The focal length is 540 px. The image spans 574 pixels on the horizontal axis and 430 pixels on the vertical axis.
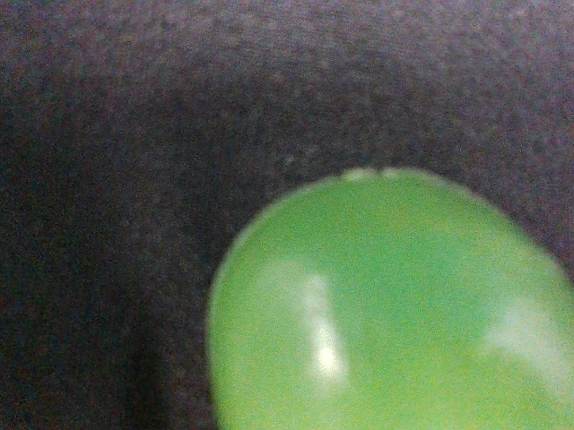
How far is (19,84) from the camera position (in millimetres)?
55

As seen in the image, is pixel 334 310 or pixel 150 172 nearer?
pixel 334 310

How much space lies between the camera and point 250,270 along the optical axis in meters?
0.037

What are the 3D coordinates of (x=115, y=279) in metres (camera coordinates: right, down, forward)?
(-0.017, 0.006, 0.054)

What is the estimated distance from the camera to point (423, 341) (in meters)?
0.030

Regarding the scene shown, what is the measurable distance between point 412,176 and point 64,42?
0.037m

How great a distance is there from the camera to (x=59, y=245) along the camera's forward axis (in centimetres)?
5.4

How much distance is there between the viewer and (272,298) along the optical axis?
0.112 feet

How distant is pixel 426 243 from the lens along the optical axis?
0.110ft

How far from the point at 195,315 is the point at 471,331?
3.1cm

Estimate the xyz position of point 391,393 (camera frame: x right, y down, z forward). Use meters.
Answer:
(0.006, 0.010, 0.030)

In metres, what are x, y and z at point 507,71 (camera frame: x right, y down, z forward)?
(0.021, -0.014, 0.054)

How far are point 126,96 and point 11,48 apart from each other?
1.2cm

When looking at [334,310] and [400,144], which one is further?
[400,144]

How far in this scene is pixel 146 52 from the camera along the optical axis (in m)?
0.054

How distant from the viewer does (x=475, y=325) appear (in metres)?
0.031

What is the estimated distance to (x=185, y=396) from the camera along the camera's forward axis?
5.4 cm

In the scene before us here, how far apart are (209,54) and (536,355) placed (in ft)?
0.131
